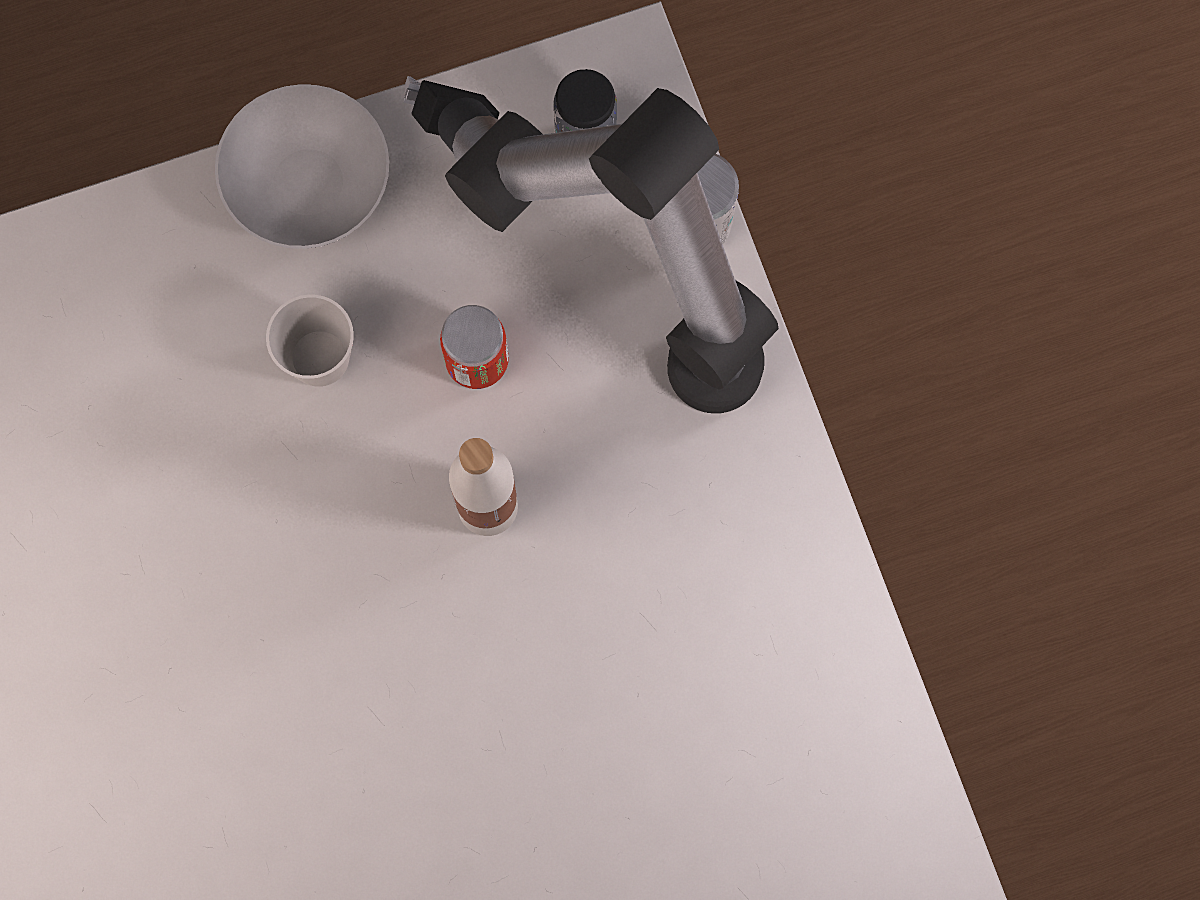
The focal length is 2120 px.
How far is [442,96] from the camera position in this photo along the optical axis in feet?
6.546

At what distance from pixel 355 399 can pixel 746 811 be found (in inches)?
22.25

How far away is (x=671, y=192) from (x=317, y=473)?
0.566 metres

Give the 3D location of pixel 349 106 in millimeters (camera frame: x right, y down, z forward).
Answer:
(-256, -351, 2164)

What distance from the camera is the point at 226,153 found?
7.065 ft

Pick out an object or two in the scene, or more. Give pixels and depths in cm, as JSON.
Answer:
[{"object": "cup", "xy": [311, 339], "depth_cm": 214.6}, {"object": "jar", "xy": [474, 347], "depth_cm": 205.1}]

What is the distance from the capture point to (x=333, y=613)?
2086 mm

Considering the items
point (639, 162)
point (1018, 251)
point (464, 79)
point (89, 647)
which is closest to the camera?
point (639, 162)

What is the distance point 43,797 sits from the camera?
2044 mm

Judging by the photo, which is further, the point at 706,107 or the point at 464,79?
the point at 706,107

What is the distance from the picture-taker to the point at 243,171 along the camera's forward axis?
217.2cm

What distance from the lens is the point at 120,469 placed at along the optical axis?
2118 mm

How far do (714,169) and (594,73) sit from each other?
0.493 feet

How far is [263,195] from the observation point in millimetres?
2179

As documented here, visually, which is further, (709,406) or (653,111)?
(709,406)

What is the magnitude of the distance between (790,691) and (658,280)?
0.439m

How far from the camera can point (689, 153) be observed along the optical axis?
1.724m

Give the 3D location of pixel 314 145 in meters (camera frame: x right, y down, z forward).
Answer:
(-0.296, -0.316, 2.193)
